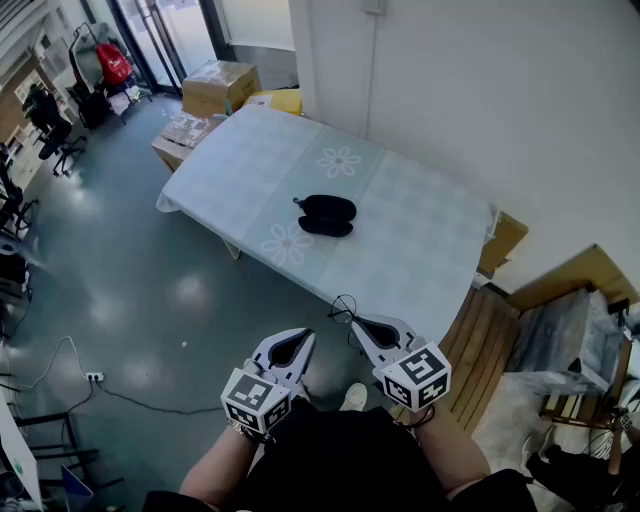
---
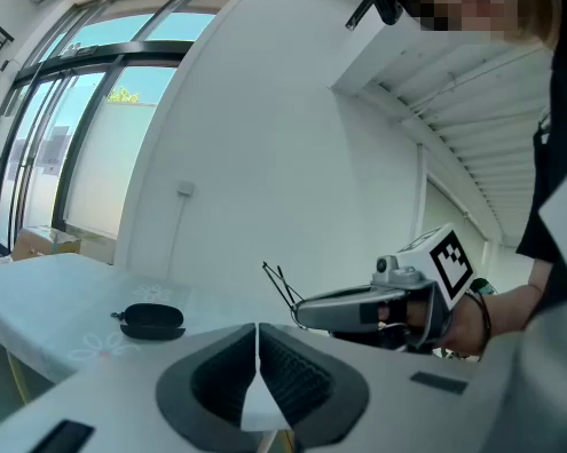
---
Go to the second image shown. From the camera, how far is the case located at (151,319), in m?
0.363

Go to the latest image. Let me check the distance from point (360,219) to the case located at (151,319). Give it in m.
1.375

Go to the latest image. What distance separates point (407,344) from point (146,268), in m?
1.241

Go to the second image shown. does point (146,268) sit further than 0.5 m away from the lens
Yes

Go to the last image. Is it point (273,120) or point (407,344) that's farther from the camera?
point (273,120)

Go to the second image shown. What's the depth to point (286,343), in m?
0.074

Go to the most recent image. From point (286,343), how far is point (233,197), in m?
1.033

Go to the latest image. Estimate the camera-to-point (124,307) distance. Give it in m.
0.371

